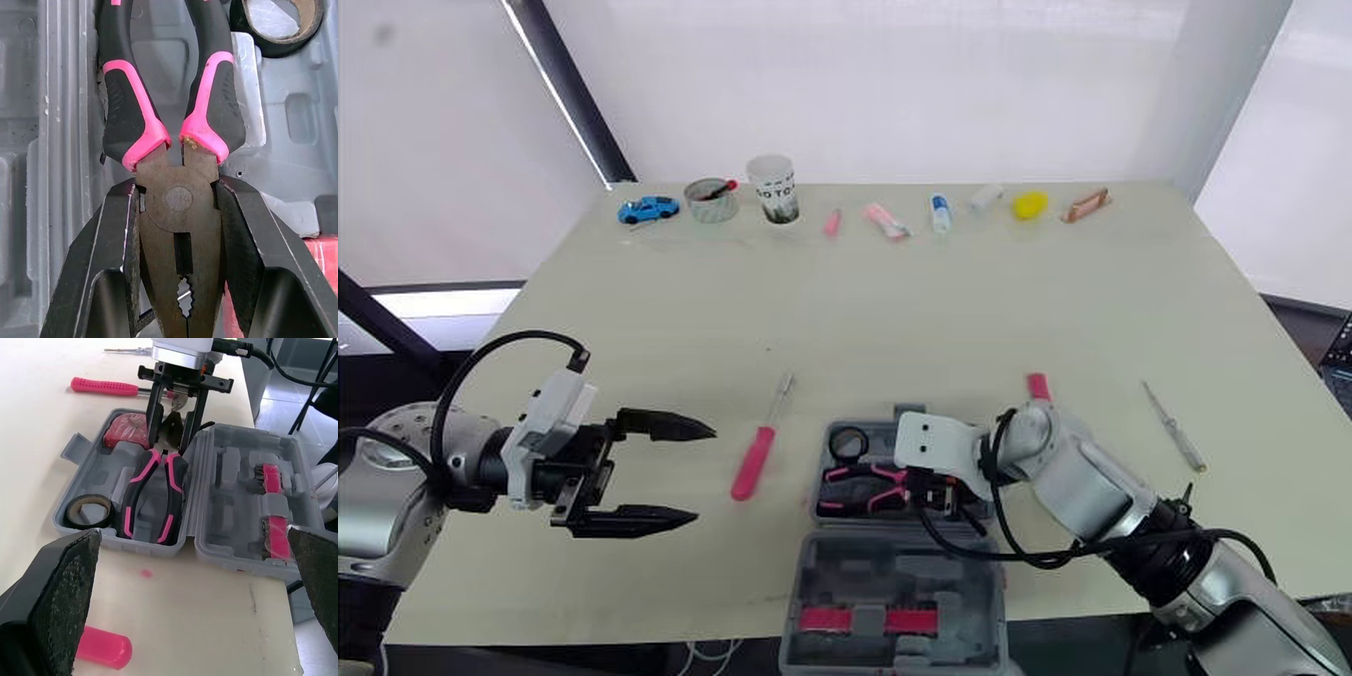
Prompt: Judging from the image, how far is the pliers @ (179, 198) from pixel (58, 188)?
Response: 1.7 in

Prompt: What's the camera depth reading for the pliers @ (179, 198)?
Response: 3.3 in

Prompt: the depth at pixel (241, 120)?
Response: 3.8 in

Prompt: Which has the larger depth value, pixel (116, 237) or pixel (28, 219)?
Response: Pixel (28, 219)

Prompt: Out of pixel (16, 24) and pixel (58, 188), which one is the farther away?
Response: Pixel (16, 24)

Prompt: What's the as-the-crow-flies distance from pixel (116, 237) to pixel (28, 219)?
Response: 1.9 in

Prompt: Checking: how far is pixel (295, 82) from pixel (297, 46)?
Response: 0.6 in

